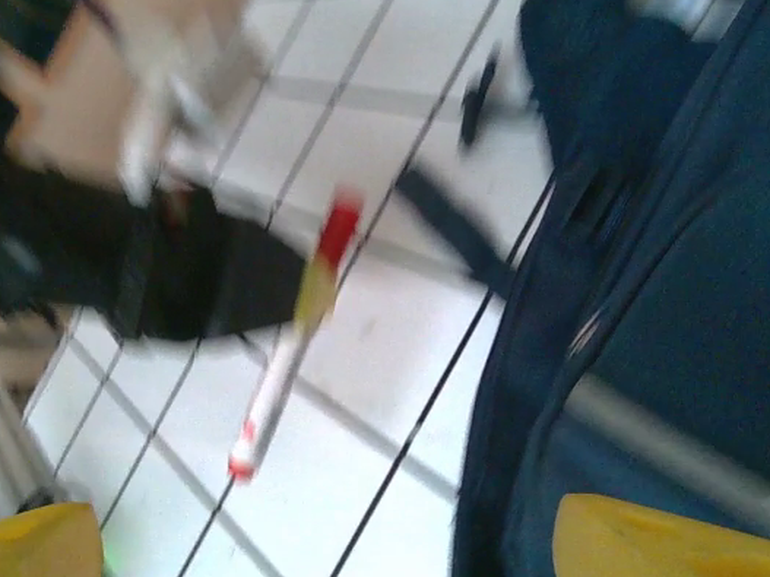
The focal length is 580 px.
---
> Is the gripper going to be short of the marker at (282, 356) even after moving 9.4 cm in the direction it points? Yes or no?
yes
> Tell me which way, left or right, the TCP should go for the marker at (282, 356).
left
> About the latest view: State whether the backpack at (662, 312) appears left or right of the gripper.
right
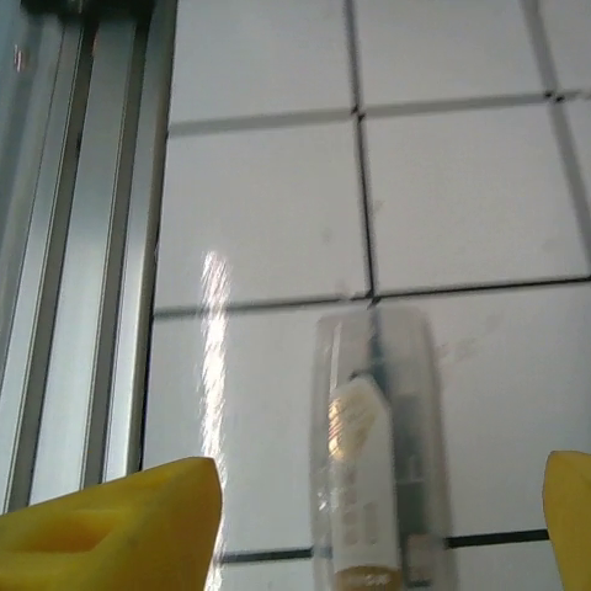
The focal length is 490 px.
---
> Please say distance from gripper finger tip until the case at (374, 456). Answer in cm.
~8.9 cm
